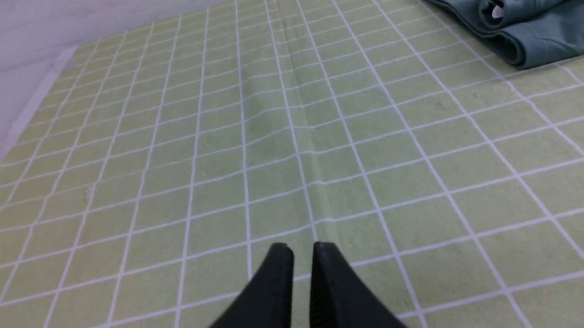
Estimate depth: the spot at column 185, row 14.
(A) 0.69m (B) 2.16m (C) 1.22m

A

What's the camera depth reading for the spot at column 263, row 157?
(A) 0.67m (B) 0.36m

B

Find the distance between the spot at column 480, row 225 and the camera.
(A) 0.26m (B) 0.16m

A

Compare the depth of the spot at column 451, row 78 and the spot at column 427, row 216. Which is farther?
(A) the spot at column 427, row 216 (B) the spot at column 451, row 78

B

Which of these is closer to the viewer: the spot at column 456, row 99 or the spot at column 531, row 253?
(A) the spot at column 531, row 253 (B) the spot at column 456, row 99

A

